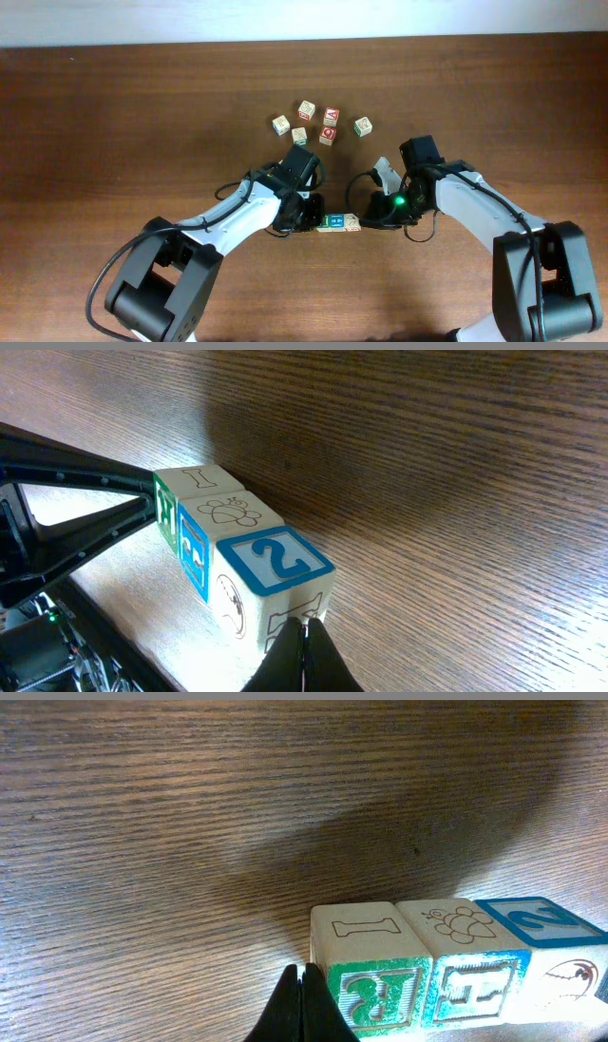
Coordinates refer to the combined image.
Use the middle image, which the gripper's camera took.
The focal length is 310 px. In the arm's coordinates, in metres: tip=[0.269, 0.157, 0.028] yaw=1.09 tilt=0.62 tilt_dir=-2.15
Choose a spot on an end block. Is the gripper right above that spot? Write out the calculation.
End block: at (276, 564)
Spot straight below the gripper: (356, 578)
Offset right in the image ≈ -0.012 m
Offset up in the image ≈ 0.019 m
Image right, in the arm's axes = (cos(yaw), sin(yaw)) = (cos(1.09), sin(1.09)) = (0.462, 0.887)
Image up, in the arm's axes = (-sin(yaw), cos(yaw)) = (-0.887, 0.462)
Move = offset right × image right + offset up × image up = -0.012 × (0.462, 0.887) + 0.019 × (-0.887, 0.462) = (-0.022, -0.002) m
New position = tip + move = (0.269, 0.157) + (-0.022, -0.002) = (0.247, 0.155) m
Length of the move = √((-0.022)² + (-0.002)²) = 0.022 m
Lined up (within 0.02 m)? 0.022 ≥ 0.02, so no
